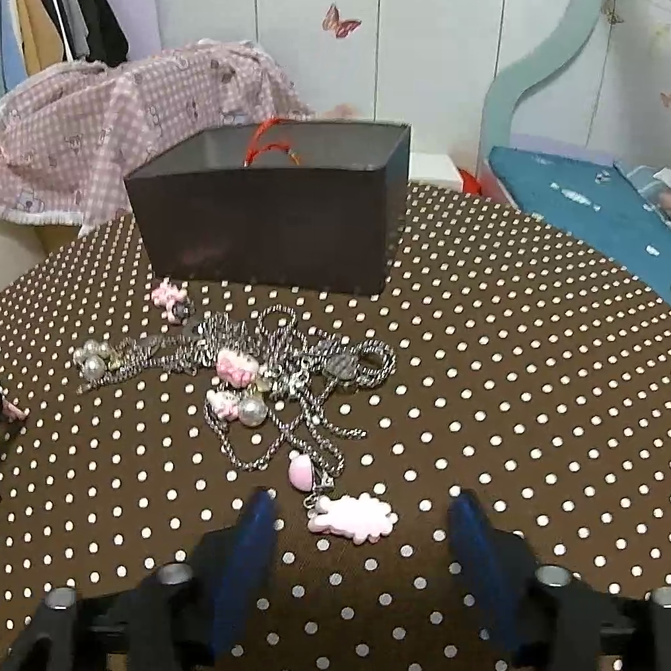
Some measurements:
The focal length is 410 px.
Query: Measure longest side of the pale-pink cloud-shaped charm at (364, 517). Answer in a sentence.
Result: The actual length of the pale-pink cloud-shaped charm at (364, 517) is close to 1.1 in.
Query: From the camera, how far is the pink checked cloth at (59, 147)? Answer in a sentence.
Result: The pink checked cloth at (59, 147) appears at a camera distance of 22.0 in.
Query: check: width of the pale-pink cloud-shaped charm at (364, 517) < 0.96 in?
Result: yes
